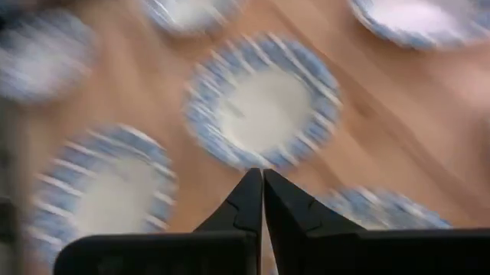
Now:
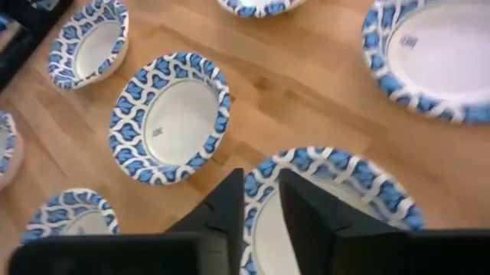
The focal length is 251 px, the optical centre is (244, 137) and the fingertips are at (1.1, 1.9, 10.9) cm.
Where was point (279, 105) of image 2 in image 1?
[373, 136]
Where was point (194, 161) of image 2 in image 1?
[269, 155]
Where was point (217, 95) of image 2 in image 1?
[314, 100]
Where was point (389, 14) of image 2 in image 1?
out of view
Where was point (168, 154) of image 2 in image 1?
[241, 136]
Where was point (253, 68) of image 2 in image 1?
[356, 87]
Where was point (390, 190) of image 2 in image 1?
out of view
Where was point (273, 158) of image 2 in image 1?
[362, 191]
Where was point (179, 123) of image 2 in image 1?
[263, 112]
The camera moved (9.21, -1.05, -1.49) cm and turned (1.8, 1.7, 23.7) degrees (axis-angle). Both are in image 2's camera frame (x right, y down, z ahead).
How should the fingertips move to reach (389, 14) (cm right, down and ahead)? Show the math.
Same point in image 1: out of view, so can't triangulate
Depth by eye ≈ 27.2 cm
Right of the camera ≈ 16.0 cm
Down from the camera ≈ -13.6 cm
From the fingertips = (right, down, depth) - fingertips = (16.0, -13.6, 27.2) - (1.1, 1.9, 10.9) = (14.9, -15.5, 16.3) cm
Is that point where the fingertips would close? no
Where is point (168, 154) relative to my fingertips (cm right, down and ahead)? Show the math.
Same point in image 1: (241, 136)
Lens distortion: small
Corrected for the turn = (241, 136) rotated by (-1.8, -1.7, -23.7) degrees = (235, 146)
Disparity in x = 235 - 168 = 67 px
Pixels from centre = 235 - 244 = -9 px
Depth = (focal length * move right - pixels from centre * move ahead) / disparity = (251 * 9.21 - (-9) * (-1.49)) / 67 = (2311.71 - 13.41) / 67 = 2298.3 / 67 = 34.3 cm
Right of the camera = (x - centre x) * depth / focal length = (168 - 244) * 34.3 / 251 = -10.4 cm
Down from the camera = (y - centre y) * depth / focal length = (154 - 137) * 34.3 / 251 = 2.3 cm
From the fingertips = (right, down, depth) - fingertips = (-10.4, 2.3, 34.3) - (1.1, 1.9, 10.9) = (-11.5, 0.4, 23.4) cm
Is that point where the fingertips would close? no
